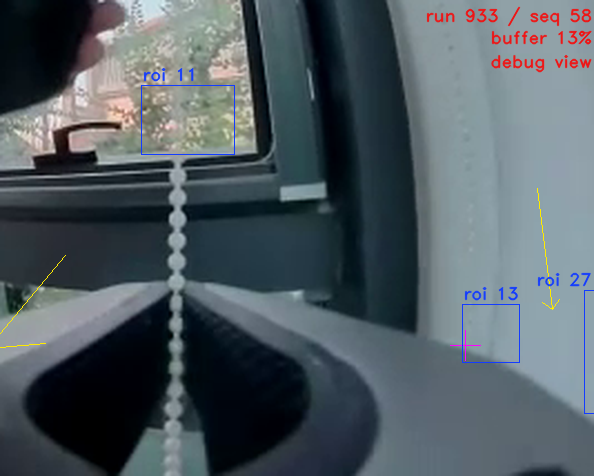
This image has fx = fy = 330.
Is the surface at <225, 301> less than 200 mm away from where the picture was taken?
Yes
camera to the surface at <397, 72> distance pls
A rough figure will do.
The camera is 198 mm from the surface at <397, 72>.
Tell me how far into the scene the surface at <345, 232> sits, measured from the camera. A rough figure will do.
It's 259 mm away.
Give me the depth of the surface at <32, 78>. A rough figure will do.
Roughly 92 mm.
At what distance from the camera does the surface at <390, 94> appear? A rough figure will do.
Depth: 200 mm.
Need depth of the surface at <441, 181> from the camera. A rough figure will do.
Maybe 190 mm.
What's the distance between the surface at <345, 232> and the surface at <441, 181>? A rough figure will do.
Best guess: 85 mm.
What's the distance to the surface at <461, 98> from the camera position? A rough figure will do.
It's about 154 mm away.
